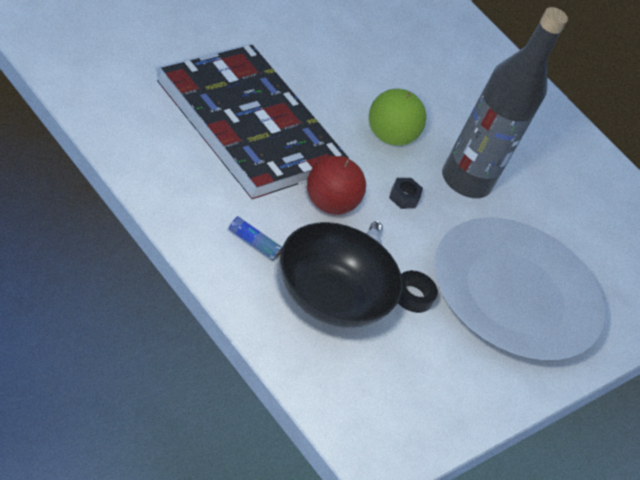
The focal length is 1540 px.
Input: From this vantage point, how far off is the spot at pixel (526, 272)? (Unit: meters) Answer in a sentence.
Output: That's 2.04 m.
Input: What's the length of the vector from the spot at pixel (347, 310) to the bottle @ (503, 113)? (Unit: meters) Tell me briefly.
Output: Around 0.34 m, point to point.
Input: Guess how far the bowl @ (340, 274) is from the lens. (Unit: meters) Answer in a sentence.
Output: It's roughly 1.93 m from the lens.
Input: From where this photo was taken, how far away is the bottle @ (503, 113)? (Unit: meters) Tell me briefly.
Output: Somewhere near 2.00 m.
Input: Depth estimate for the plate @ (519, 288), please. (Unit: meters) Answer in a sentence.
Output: It's roughly 2.02 m from the lens.
